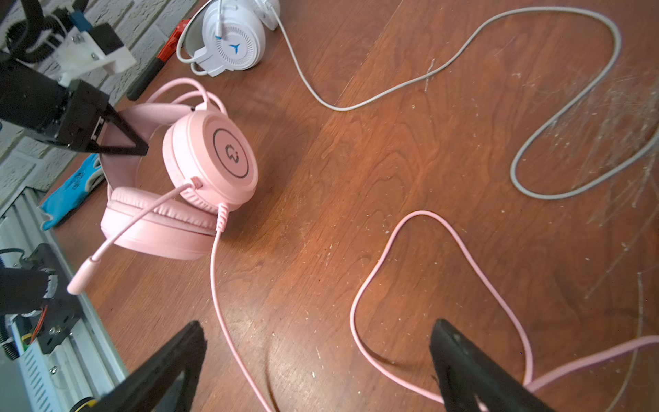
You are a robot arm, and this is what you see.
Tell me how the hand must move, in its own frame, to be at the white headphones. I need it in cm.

left: 14.0, then up: 14.0, then forward: 37.5

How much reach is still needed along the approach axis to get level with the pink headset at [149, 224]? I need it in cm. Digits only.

11.7

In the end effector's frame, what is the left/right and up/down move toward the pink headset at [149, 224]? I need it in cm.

left: 14.6, then down: 2.4

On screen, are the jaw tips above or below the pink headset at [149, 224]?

below

